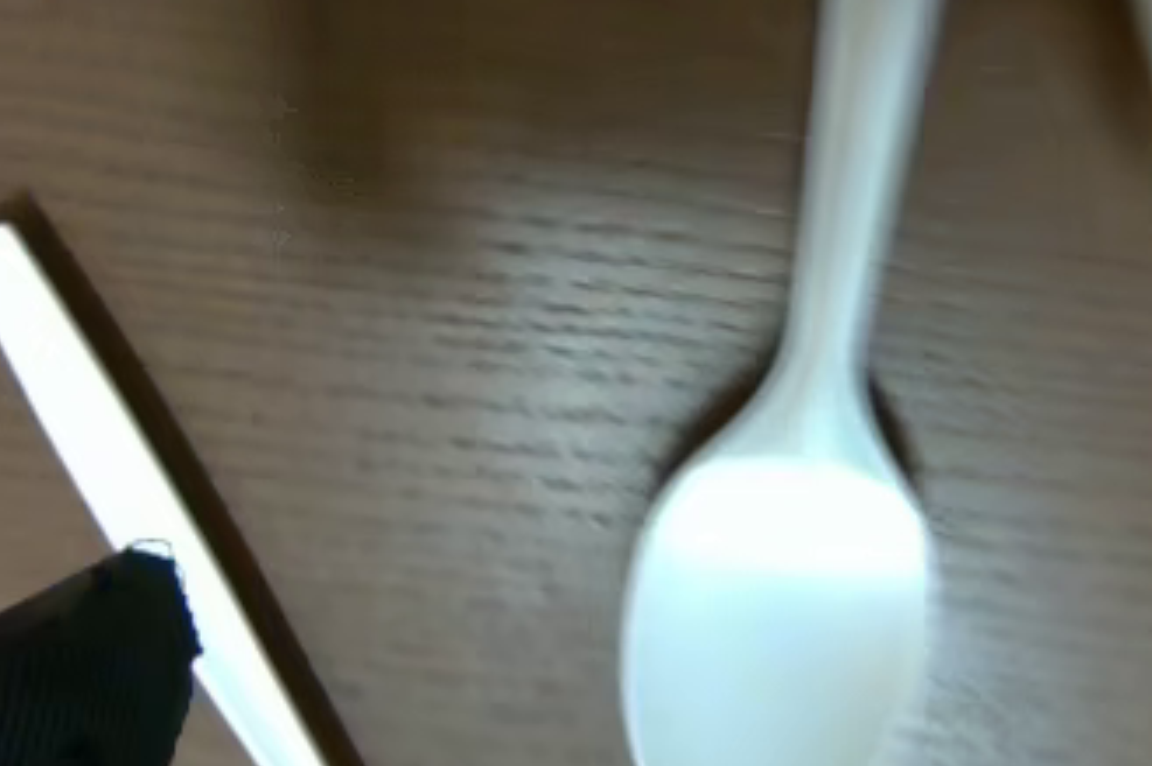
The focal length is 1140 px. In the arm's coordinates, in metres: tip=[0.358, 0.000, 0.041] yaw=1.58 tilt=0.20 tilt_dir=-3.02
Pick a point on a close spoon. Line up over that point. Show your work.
Close spoon: at (782, 561)
Going straight down, the gripper lands at: (713, 378)
Gap right in the image ≈ 0.009 m
Gap up in the image ≈ -0.018 m
Image right, in the arm's axes = (cos(yaw), sin(yaw)) = (cos(1.58), sin(1.58)) = (-0.009, 1.000)
Image up, in the arm's axes = (-sin(yaw), cos(yaw)) = (-1.000, -0.009)
Move = gap right * image right + gap up * image up = 0.009 * (-0.009, 1.000) + (-0.018) * (-1.000, -0.009) = (0.018, 0.009) m
Goal = tip + move = (0.358, 0.000) + (0.018, 0.009) = (0.376, 0.009) m
Length of the move = sqrt(0.018^2 + 0.009^2) = 0.02012 m
Already lined up (within 0.02 m)? 0.02012 >= 0.02, so no
